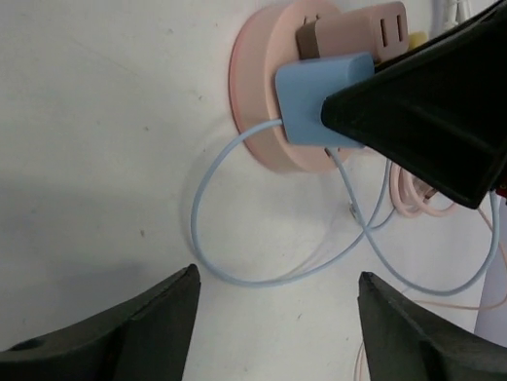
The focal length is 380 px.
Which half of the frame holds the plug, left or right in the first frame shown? right
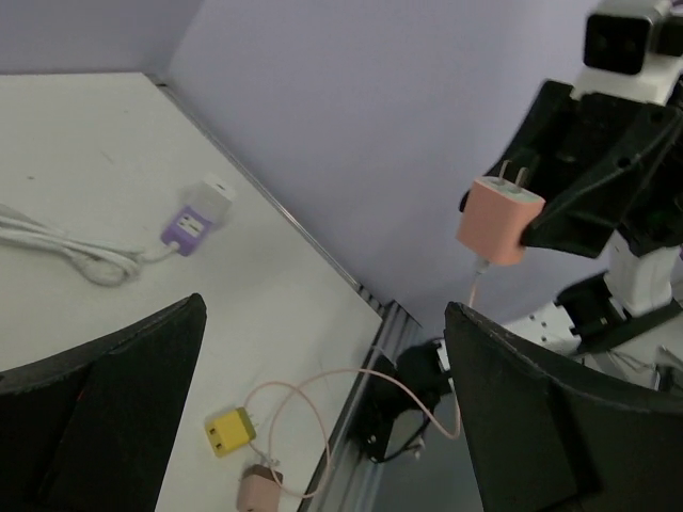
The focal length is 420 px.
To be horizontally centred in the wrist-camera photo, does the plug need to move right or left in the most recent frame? right
